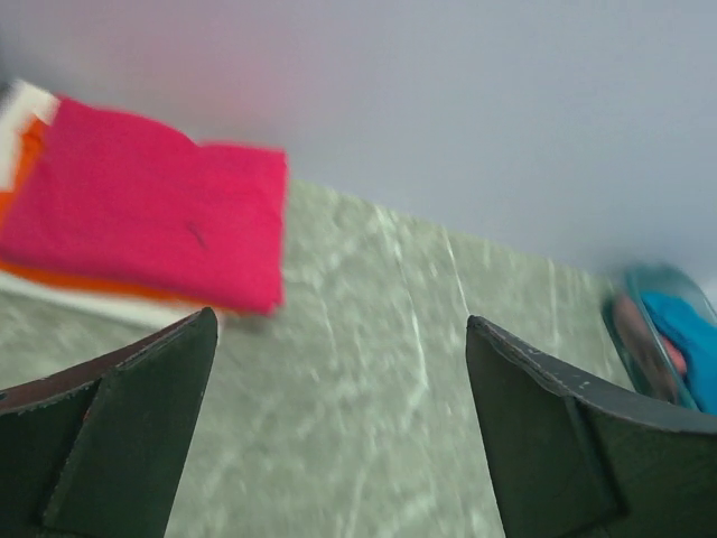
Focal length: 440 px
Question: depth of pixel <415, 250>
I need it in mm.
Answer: 648

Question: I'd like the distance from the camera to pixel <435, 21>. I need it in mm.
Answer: 442

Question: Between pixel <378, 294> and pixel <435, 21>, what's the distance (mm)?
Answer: 318

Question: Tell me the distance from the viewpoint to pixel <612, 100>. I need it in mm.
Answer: 521

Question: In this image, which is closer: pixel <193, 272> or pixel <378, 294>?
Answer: pixel <193, 272>

